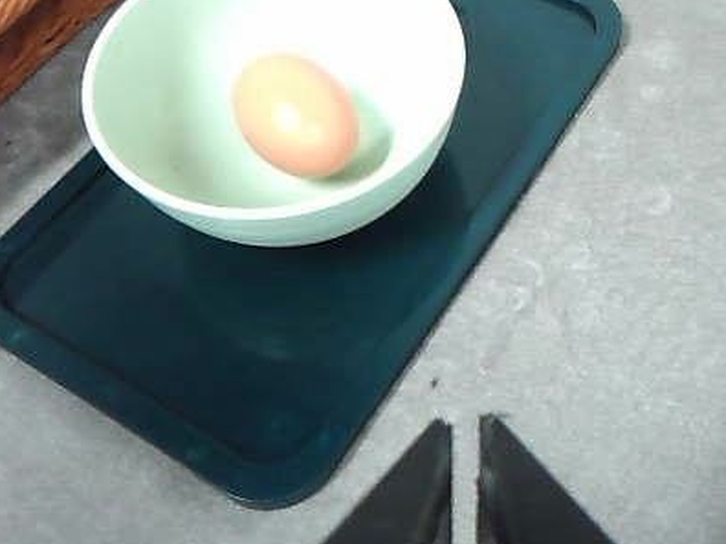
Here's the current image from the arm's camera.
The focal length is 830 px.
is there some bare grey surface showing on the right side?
yes, there is
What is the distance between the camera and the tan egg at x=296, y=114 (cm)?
31.1 cm.
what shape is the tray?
a rectangle with rounded corners
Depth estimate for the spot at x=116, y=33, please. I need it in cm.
30.7 cm or so.
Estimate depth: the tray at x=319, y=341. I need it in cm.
Around 30.8 cm.
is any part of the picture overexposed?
yes, the inside of the bowl is washed out to white in places.
